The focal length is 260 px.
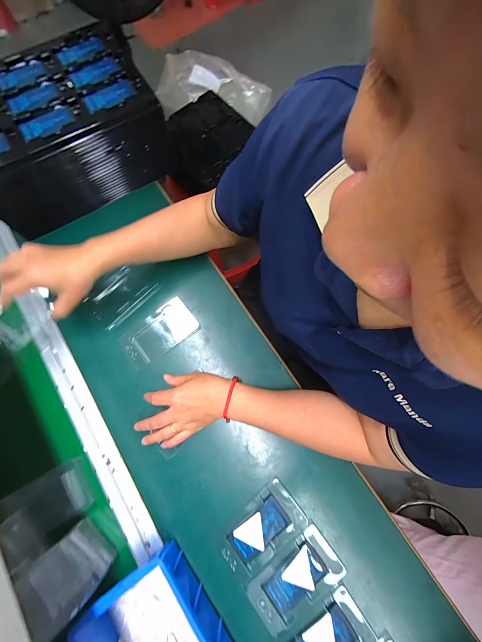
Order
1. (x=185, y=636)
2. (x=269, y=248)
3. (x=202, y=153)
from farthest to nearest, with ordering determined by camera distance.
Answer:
(x=202, y=153) → (x=185, y=636) → (x=269, y=248)

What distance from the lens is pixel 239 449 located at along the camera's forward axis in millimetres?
419

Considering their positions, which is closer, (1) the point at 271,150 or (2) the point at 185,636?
(1) the point at 271,150

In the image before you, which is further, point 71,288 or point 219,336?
point 219,336

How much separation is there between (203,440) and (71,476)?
20.8cm

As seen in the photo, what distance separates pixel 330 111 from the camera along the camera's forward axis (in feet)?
0.659

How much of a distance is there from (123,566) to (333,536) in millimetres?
306

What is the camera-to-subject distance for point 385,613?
35.9 centimetres

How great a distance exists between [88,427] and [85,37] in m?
0.678

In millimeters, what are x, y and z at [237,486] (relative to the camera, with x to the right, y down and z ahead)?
(-5, 251, 396)

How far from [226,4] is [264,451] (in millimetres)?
2570

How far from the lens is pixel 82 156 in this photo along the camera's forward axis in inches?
17.28

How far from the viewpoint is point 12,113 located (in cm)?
42.7

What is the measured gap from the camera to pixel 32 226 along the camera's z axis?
492 millimetres

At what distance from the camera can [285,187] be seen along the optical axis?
0.243 m

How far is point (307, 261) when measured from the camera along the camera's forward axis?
10.89 inches

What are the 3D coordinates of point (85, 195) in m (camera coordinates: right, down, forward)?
(-0.297, -0.239, 0.500)

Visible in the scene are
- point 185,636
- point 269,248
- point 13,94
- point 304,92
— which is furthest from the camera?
point 13,94

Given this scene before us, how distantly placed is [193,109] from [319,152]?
29.24 inches

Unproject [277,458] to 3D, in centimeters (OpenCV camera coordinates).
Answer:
(5.7, 21.5, 41.0)

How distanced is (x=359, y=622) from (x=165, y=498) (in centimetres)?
31.2

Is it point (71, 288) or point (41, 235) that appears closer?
point (71, 288)

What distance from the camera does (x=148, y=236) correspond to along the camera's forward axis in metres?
0.408
